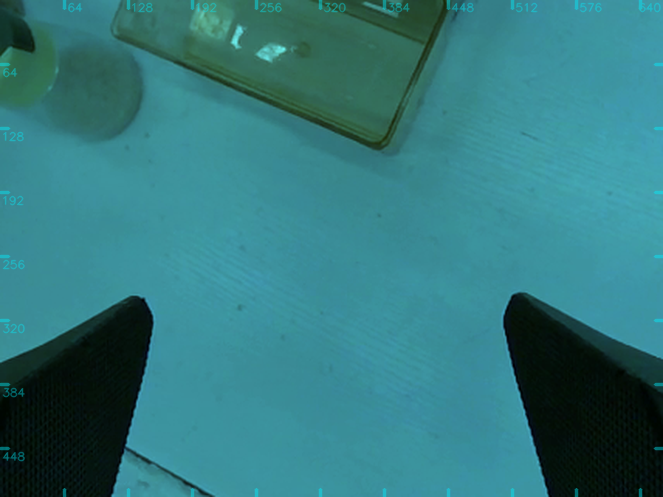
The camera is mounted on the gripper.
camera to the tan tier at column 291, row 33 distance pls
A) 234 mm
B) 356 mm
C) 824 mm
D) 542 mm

B) 356 mm

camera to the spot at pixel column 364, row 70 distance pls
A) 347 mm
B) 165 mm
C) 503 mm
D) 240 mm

A) 347 mm

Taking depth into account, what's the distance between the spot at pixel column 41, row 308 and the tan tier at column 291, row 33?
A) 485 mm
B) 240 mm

B) 240 mm

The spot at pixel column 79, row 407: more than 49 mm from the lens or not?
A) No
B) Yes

B) Yes

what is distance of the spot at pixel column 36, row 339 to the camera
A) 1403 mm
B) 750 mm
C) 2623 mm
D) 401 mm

D) 401 mm

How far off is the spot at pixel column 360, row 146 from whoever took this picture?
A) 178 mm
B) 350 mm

B) 350 mm

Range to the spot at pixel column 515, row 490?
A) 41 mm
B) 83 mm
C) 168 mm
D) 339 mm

D) 339 mm

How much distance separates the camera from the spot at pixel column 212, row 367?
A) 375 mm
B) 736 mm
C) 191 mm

A) 375 mm

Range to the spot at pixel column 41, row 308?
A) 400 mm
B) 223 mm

A) 400 mm

